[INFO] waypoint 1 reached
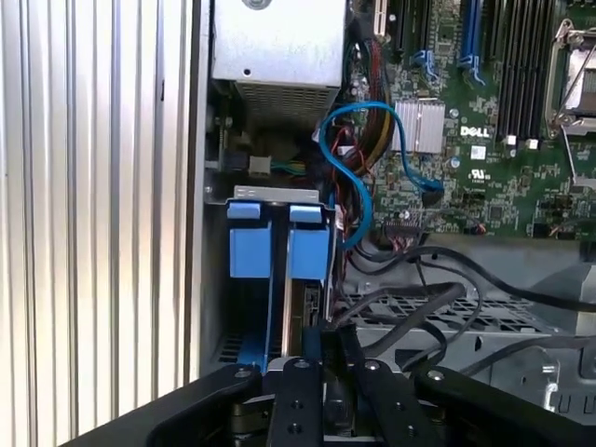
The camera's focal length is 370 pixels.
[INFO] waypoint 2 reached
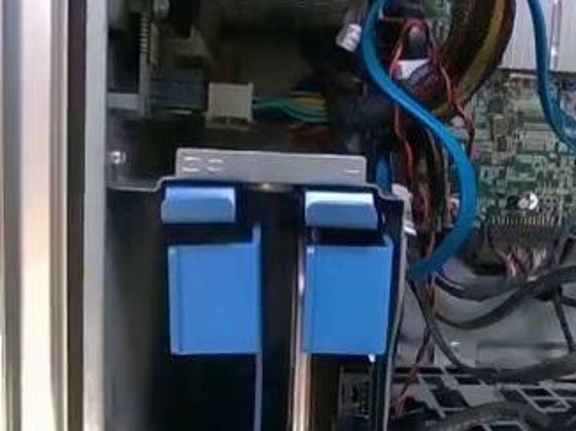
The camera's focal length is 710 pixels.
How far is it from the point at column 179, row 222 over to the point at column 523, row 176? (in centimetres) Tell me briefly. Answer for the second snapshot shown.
I'd say 19.1 centimeters.
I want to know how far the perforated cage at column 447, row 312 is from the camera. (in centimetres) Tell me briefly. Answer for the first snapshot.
About 30.4 centimeters.
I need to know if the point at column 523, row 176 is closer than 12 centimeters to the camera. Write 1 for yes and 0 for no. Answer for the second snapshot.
0
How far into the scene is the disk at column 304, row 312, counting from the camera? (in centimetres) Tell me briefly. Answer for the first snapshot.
I'd estimate 20.4 centimeters.
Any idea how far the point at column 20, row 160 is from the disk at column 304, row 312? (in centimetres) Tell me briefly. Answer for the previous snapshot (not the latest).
They're about 30.3 centimeters apart.
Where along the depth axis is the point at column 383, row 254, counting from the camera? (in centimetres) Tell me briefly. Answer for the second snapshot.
16.5 centimeters.
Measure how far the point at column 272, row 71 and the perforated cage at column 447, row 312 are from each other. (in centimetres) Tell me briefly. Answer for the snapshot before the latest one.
Somewhere around 23.6 centimeters.
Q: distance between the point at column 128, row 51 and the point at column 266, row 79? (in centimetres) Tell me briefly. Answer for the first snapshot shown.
~22.2 centimeters
